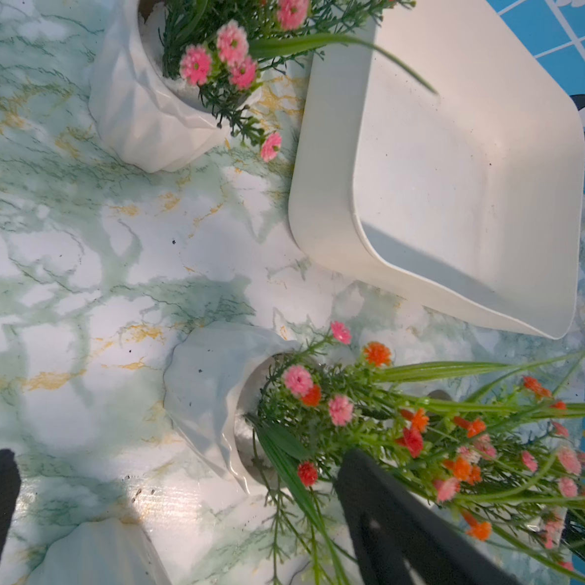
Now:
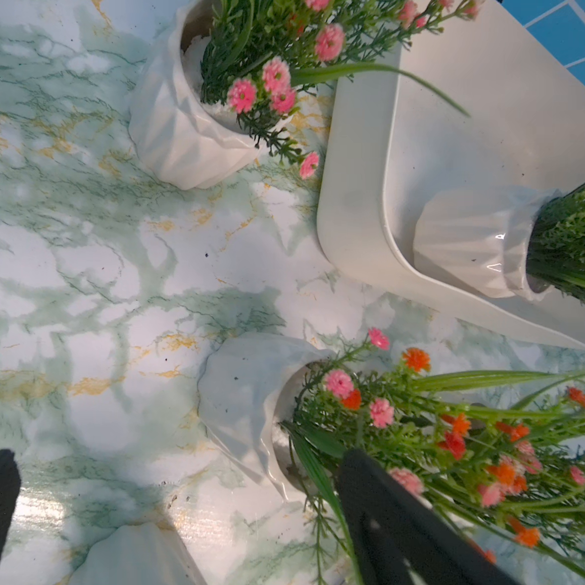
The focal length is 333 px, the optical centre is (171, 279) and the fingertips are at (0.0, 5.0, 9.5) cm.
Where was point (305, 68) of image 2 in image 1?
[269, 39]
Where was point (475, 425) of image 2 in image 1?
[433, 418]
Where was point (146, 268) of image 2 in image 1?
[109, 255]
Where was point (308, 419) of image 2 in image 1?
[268, 414]
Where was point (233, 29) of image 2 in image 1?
out of view
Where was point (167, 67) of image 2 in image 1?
[124, 35]
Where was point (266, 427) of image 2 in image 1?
[228, 422]
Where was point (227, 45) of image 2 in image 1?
[187, 12]
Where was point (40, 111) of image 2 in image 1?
out of view
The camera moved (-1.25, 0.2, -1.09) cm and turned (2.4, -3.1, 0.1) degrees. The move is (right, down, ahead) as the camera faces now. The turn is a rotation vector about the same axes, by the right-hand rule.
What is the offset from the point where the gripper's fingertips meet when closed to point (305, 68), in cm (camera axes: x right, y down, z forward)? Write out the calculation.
Same point in image 1: (269, 39)
Lens distortion: small
With the camera's turn undone = (269, 39) rotated by (-2.4, 3.1, -0.1) degrees = (285, 56)
Shift in x = 285 - 305 = -20 px
Pixels from centre = 285 - 171 = 114 px
Depth = (focal length * move right - pixels from centre * move ahead) / shift = (333 * (-1.25) - 114 * (-1.09)) / (-20) = (-416.25 - (-124.26)) / (-20) = -291.99 / (-20) = 14.6 cm
Right of the camera ≈ 5.8 cm
Down from the camera ≈ -8.7 cm
Offset = (right, down, depth) - fingertips = (5.8, -8.7, 14.6) - (0.0, 5.0, 9.5) = (5.8, -13.7, 5.1) cm
Between the fingers? no
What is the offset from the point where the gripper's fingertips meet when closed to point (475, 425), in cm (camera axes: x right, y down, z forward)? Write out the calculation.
Same point in image 1: (433, 418)
Lens distortion: small
With the camera's turn undone = (433, 418) rotated by (-2.4, 3.1, -0.1) degrees = (469, 441)
Shift in y = 441 - 425 = 16 px
Pixels from centre = 441 - 279 = 162 px
Depth = (focal length * move down - pixels from centre * move ahead) / shift = (333 * 0.2 - 162 * (-1.09)) / 16 = (66.6 - (-176.58)) / 16 = 243.18 / 16 = 15.2 cm
Right of the camera ≈ 13.9 cm
Down from the camera ≈ 6.3 cm
Offset = (right, down, depth) - fingertips = (13.9, 6.3, 15.2) - (0.0, 5.0, 9.5) = (13.9, 1.3, 5.7) cm
Between the fingers? no
